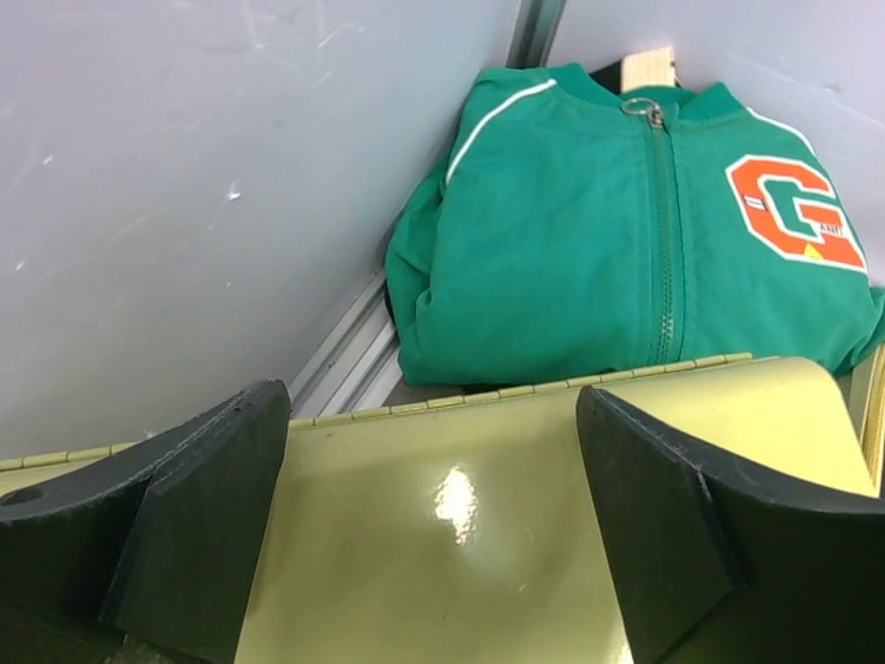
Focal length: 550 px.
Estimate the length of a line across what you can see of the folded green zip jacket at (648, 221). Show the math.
Real span: about 28.6 cm
Opposite edges: (394, 229), (848, 215)
Apparent span = sqrt((848 - 394)^2 + (229 - 215)^2) = 454 px
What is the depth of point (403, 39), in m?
0.28
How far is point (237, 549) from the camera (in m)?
0.11
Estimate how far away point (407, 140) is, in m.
0.36
